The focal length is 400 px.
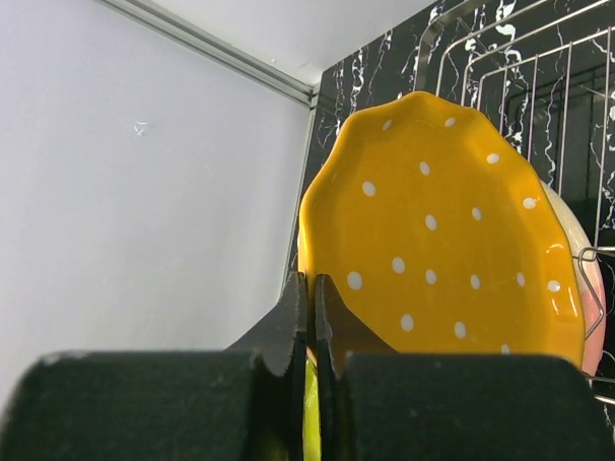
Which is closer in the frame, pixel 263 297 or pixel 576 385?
pixel 576 385

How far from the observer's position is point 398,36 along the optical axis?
0.606m

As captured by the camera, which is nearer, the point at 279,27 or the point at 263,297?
the point at 279,27

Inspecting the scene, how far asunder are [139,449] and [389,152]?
172 mm

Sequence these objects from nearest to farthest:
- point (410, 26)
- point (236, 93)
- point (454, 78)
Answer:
point (454, 78), point (410, 26), point (236, 93)

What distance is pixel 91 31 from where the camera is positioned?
0.626 metres

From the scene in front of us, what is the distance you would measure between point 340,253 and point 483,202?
0.104 meters

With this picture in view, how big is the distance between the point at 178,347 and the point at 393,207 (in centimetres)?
60.3

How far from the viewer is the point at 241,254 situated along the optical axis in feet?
2.475

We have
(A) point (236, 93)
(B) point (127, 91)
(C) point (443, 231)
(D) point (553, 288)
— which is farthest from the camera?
(A) point (236, 93)

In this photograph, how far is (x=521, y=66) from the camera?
1.369 ft

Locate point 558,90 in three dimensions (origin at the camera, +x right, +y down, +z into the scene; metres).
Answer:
(0.244, -0.136, 0.377)

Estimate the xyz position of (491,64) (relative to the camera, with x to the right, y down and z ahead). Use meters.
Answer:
(0.213, -0.192, 0.451)

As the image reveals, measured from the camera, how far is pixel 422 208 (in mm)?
190

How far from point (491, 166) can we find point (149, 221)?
0.574 metres

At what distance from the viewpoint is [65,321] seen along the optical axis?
593mm

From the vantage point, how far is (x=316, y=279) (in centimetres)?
13.6

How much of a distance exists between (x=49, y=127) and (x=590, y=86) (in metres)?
0.683

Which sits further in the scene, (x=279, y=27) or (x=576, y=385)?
(x=279, y=27)

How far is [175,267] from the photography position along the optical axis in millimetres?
685

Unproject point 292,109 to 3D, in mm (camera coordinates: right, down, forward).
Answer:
(-30, -253, 831)

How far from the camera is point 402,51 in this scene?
59.0 centimetres

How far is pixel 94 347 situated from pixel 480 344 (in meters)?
0.604
